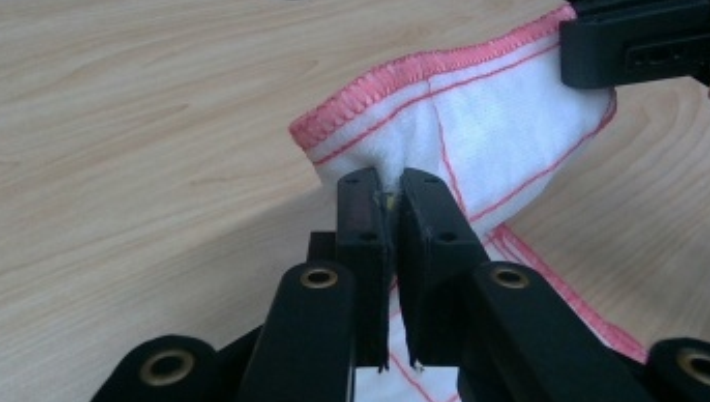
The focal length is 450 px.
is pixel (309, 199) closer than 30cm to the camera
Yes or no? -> yes
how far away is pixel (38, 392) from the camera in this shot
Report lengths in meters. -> 0.164m
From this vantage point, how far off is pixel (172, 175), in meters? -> 0.236m
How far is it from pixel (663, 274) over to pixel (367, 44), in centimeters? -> 24.5cm
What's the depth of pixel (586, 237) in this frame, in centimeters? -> 25.9cm
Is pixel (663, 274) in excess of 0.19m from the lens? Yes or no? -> yes
